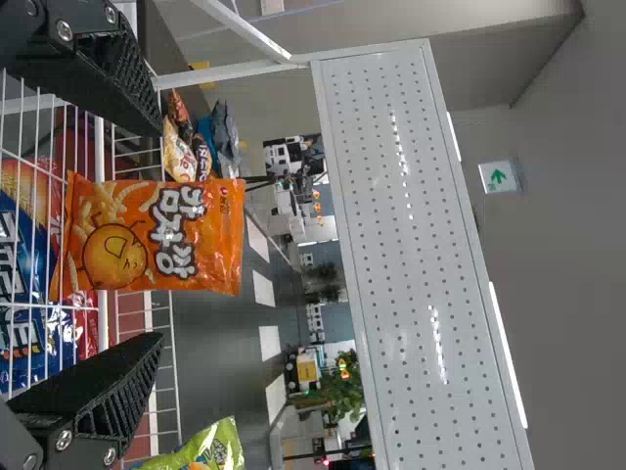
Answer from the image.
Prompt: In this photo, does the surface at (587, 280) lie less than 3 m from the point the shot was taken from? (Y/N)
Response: Y

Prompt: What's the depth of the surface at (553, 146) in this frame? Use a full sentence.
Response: The distance from the camera to the surface at (553, 146) is 2202 mm.

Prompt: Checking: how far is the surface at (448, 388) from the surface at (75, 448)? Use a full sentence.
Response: The distance of the surface at (448, 388) from the surface at (75, 448) is about 478 mm.

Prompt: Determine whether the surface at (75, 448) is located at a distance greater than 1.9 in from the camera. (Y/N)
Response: Y

